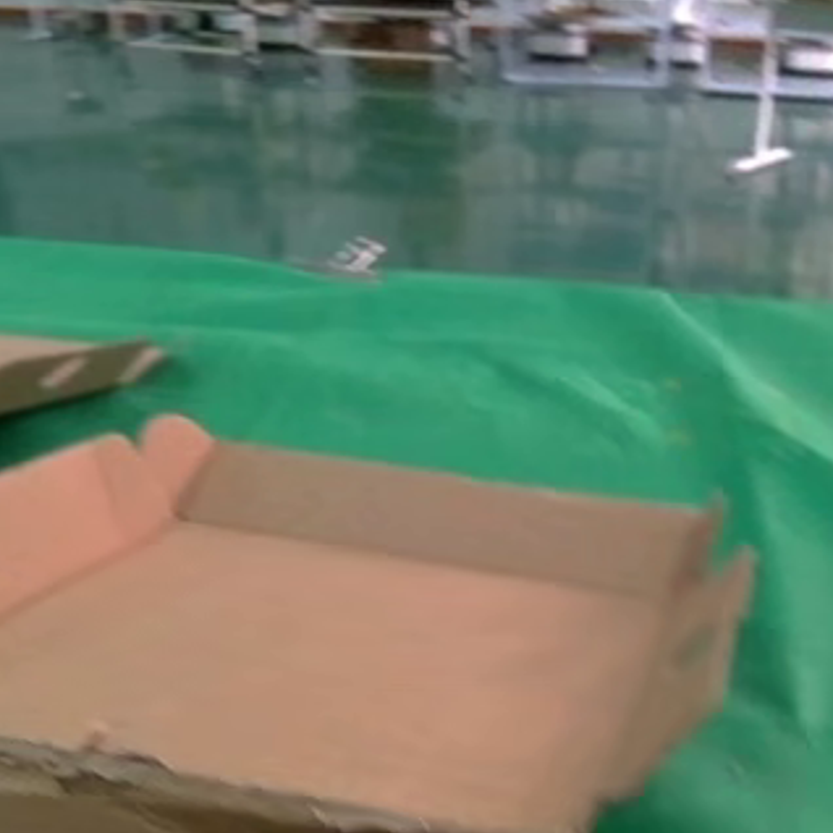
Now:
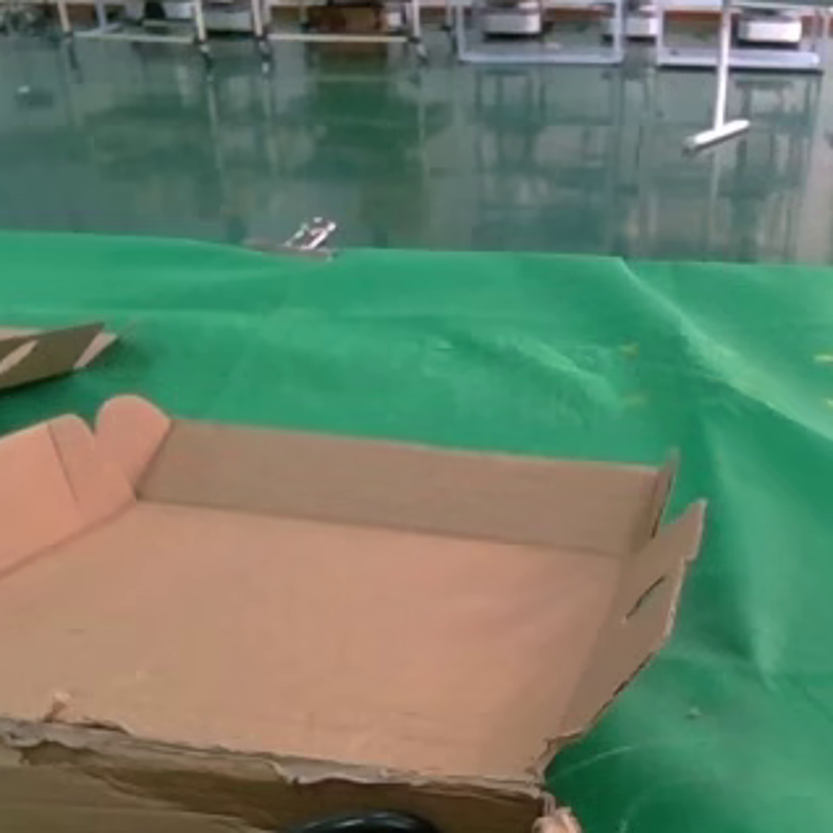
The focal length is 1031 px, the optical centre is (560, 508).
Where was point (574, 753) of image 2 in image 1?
[617, 810]
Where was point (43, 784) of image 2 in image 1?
[81, 816]
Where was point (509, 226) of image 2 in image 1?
[547, 247]
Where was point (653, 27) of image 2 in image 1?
[698, 53]
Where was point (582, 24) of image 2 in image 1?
[627, 48]
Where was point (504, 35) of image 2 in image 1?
[549, 57]
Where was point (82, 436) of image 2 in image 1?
[127, 456]
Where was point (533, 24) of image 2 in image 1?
[578, 47]
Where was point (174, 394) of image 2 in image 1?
[217, 414]
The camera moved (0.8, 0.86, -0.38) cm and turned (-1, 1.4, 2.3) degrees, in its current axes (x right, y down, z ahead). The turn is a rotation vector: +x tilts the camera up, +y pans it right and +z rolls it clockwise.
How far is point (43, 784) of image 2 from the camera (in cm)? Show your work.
In image 1: (81, 816)
Lens distortion: small
With the camera's turn undone = (81, 816) rotated by (1, -1.4, -2.3) degrees = (65, 820)
Parallax in y = 820 - 784 = 36 px
Pixels from centre = 820 - 508 = 312 px
Depth = (focal length × move down - pixels from centre × move ahead) / parallax = (1031 × 0.86 - 312 × (-0.38)) / 36 = (886.66 - (-118.56)) / 36 = 1005.22 / 36 = 27.9 cm
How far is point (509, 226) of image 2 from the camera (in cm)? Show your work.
In image 1: (547, 247)
Lens distortion: small
With the camera's turn undone = (547, 247) rotated by (1, -1.4, -2.3) degrees = (511, 229)
Parallax in y = 229 - 226 = 3 px, too small to triangulate
Estimated depth ≈ 307.4 cm
